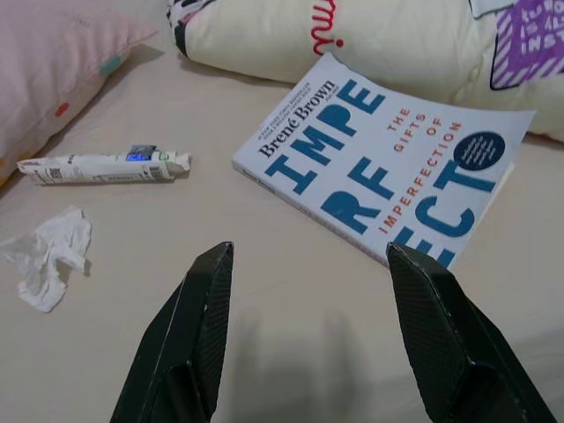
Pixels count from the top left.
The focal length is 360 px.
> What depth would a depth sensor at the camera report for the book located at <378, 158>?
30.0 cm
> Depth of the tube located at <103, 166> from the viewer?
31.3 cm
> How far from the camera would you say pixel <481, 55> is?
29.8 cm
> Roughly how much farther back than pixel <188, 282> is pixel <78, 247>?
19.3 cm
> What distance is pixel <194, 279> from the camera at?
8.6 cm
> Based on this photo, what's the distance between the book located at <378, 158> and the tube located at <103, 166>?
23.7 cm
> Tell me if pixel <545, 308> is nearer to the camera than 33 cm.
yes
> the depth at pixel <335, 184>?
29.4 cm
